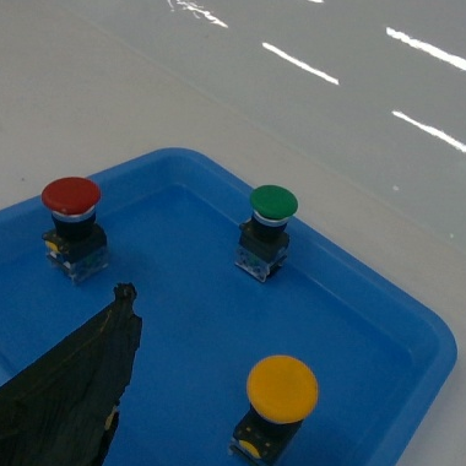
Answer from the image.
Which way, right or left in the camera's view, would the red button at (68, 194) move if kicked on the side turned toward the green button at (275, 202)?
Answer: left
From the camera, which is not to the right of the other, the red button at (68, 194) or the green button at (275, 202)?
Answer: the red button
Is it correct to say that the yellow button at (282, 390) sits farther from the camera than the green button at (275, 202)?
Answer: no
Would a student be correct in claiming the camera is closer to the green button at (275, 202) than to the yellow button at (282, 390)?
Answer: no
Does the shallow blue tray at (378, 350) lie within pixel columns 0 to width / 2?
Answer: no
